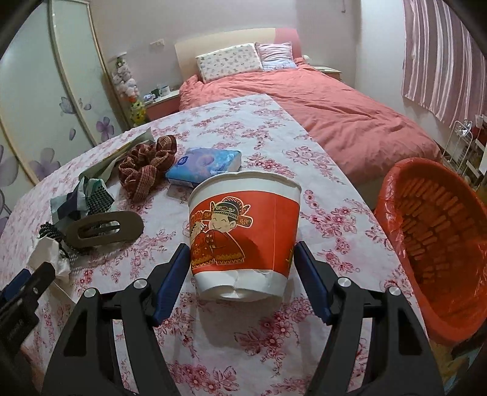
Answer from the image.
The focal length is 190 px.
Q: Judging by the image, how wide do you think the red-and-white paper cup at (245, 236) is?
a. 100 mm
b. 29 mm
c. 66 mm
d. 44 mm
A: c. 66 mm
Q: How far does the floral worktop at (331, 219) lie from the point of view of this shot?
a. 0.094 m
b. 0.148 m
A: b. 0.148 m
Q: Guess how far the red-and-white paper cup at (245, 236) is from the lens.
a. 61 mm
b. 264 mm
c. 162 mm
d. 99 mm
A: d. 99 mm
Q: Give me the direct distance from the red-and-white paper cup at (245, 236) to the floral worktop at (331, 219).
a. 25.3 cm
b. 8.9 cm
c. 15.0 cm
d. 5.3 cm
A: b. 8.9 cm
